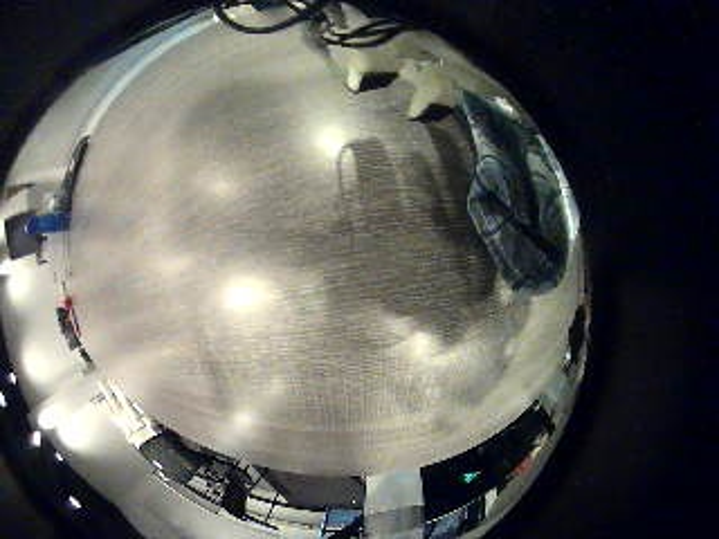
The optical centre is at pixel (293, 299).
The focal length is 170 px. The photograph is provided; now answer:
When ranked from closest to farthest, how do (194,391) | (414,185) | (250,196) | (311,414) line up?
1. (414,185)
2. (250,196)
3. (311,414)
4. (194,391)

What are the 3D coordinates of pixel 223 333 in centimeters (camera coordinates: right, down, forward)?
(-4.6, 2.3, 10.5)

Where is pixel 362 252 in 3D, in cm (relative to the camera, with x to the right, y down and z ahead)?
(3.2, -2.1, 7.2)

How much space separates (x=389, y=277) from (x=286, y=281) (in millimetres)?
50

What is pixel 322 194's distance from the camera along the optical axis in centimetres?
7.0

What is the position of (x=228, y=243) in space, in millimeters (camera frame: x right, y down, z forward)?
(-36, -31, 88)

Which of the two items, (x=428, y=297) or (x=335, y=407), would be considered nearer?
(x=428, y=297)

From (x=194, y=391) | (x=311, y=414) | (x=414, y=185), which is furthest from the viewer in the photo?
(x=194, y=391)

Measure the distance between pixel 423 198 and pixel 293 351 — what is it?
10.4 cm

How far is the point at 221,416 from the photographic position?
0.14 meters

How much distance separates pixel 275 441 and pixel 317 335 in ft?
0.40

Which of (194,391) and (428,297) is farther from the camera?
(194,391)

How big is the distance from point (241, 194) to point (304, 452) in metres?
0.21

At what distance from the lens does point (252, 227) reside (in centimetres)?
8.2

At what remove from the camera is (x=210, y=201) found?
85 mm

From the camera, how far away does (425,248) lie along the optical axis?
0.206 feet

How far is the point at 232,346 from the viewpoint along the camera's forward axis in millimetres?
106

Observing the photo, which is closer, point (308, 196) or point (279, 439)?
point (308, 196)

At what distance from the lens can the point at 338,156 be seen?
6.3 centimetres

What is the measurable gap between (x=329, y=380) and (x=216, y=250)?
102 mm

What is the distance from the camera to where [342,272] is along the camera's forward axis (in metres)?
0.08

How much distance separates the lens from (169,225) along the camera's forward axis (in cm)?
9.7

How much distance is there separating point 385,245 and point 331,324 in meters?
0.05
